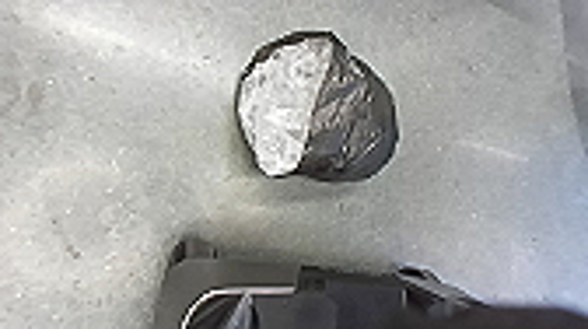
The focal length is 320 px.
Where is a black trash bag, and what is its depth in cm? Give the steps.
Location: (341, 152)
Opposite edges: (239, 106), (393, 106)
Span in the image = 393 - 239 = 154 px
Physical span ≈ 32.6 cm
Distance = focal length · physical span / span in the image = 320 · 32.6 / 154 = 67.7 cm
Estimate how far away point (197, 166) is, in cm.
69.4
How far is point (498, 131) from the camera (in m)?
1.159
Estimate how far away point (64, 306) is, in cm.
60.8
